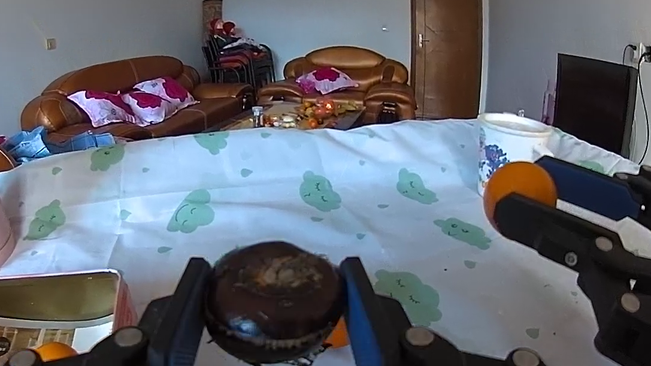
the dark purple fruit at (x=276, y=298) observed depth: 95 mm
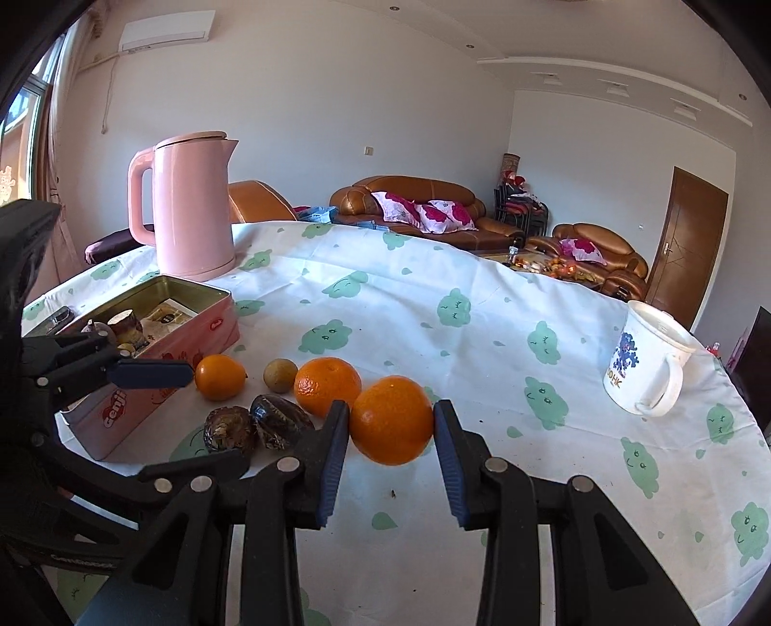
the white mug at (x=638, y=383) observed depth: 213 mm
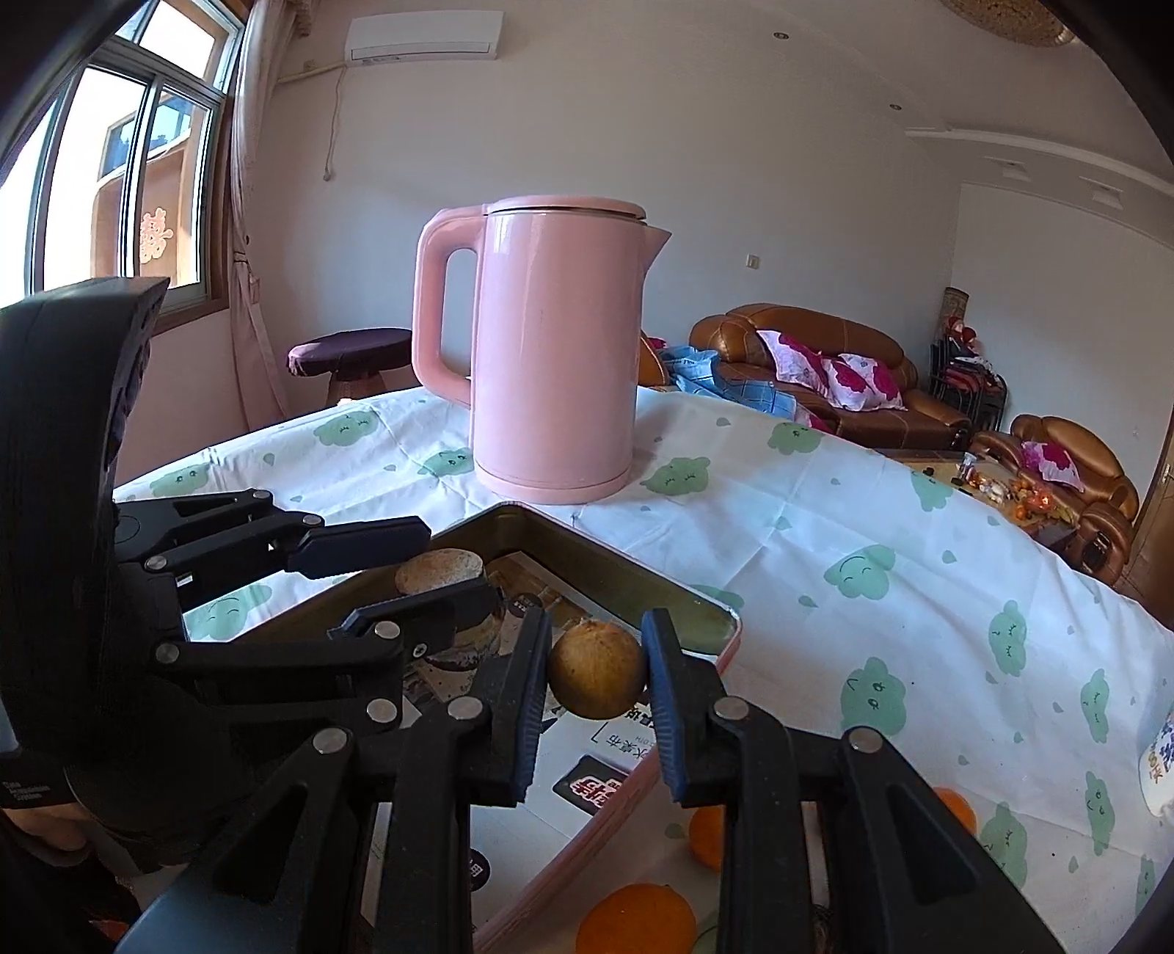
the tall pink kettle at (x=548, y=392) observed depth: 313 mm
